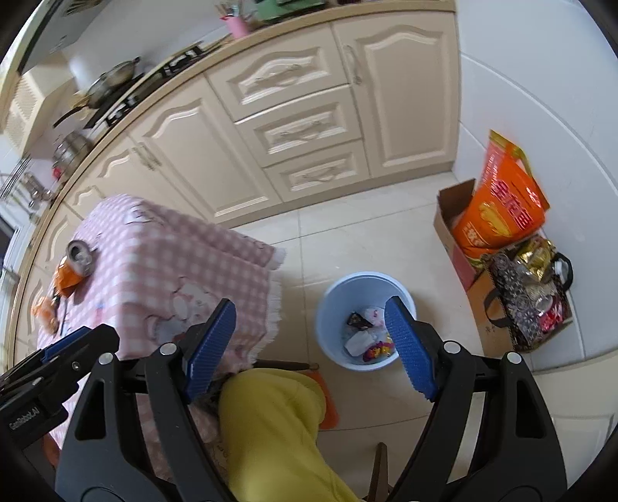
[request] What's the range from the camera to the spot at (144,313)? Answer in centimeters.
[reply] 18.6 cm
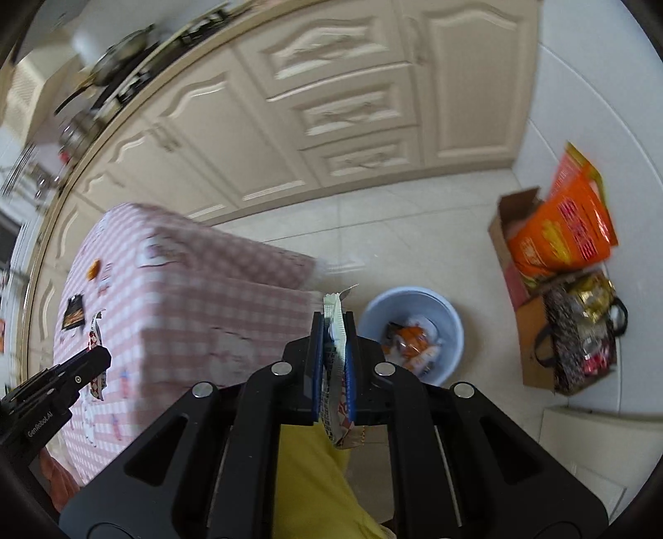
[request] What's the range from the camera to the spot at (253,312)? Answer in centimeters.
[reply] 30.7 cm
